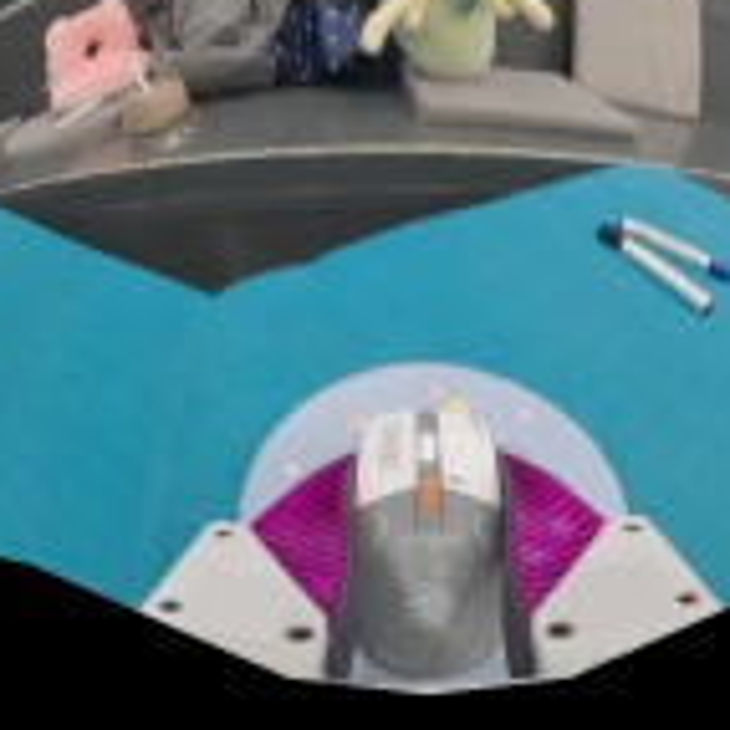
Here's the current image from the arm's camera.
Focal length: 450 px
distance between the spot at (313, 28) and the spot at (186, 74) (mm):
297
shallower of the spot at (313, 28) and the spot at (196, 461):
spot at (196, 461)
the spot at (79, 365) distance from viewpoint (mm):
291
